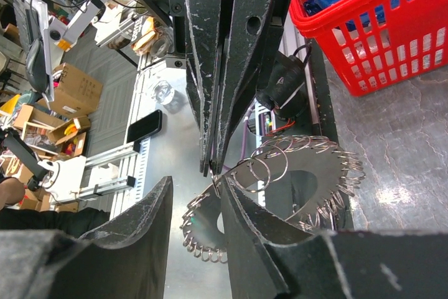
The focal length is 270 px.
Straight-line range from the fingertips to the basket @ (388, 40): 14.4 in.
